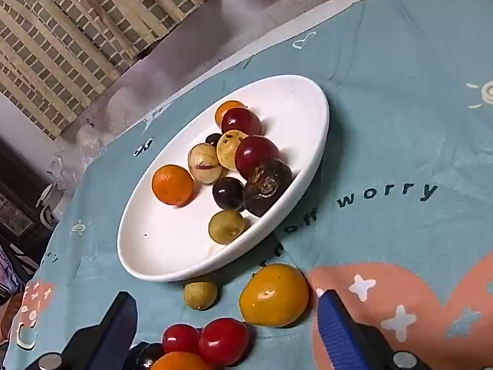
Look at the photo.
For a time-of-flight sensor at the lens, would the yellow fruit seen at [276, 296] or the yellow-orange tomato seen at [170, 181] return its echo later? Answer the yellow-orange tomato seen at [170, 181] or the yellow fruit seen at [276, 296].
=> the yellow-orange tomato
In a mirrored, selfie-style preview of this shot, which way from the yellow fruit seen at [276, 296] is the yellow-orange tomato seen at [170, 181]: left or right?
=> right
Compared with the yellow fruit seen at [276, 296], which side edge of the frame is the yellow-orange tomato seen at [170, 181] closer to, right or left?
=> left
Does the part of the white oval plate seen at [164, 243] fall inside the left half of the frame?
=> yes
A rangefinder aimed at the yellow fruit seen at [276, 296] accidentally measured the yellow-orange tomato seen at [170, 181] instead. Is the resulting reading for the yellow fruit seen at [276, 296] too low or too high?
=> too high
